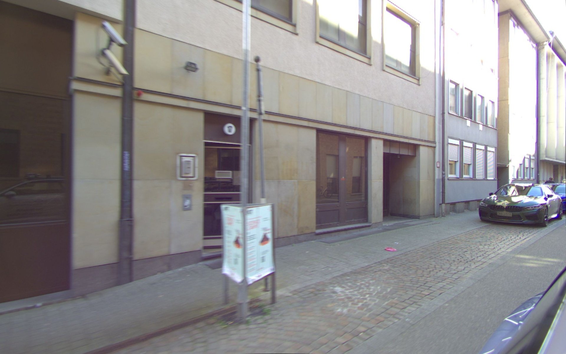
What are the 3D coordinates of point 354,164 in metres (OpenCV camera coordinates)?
(2.32, -0.27, 9.06)

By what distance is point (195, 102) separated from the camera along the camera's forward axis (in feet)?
17.9

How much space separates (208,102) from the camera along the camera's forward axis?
5.59 m

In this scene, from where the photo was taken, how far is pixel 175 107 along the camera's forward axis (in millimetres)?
5272

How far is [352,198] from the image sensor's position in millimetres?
9056

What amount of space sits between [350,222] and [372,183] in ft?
4.61

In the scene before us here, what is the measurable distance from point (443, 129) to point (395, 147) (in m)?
3.32

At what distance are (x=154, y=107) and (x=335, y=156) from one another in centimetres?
519

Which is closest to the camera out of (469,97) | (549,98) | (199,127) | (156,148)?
(156,148)

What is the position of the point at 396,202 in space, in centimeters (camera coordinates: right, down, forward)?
(463, 111, 1153)

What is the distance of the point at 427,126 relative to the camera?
438 inches

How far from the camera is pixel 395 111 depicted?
9710mm

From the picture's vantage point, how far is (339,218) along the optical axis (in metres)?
8.13

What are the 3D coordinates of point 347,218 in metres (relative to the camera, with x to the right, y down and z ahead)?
(1.94, 1.23, 8.35)

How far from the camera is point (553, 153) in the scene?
79.6 ft

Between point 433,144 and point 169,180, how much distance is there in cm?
1015

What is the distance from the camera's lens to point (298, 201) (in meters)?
7.06

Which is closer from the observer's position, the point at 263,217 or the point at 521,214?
the point at 263,217

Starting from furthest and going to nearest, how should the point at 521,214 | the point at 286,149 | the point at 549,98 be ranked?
1. the point at 549,98
2. the point at 521,214
3. the point at 286,149

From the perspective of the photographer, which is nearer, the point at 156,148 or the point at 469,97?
the point at 156,148

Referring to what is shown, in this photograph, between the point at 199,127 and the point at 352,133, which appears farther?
the point at 352,133

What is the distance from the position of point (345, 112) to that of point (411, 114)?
363 centimetres

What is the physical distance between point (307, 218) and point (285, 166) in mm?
1412
